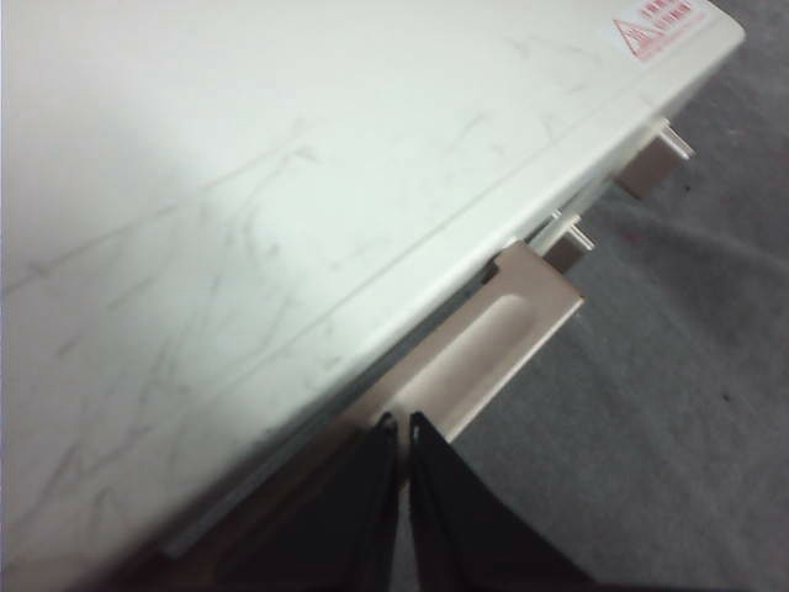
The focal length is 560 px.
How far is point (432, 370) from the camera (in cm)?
13.9
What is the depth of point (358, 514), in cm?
8.0
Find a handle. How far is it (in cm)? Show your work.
Location: (493, 358)
Endpoints: (435, 329), (497, 392)
Span in pixels = √((497 - 435)² + (392 - 329)²) = 88 px
Real span ≈ 2.2 cm
Distance = focal length × real span / span in pixels = 560 × 2.2 / 88 = 14.0 cm
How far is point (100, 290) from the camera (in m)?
0.116
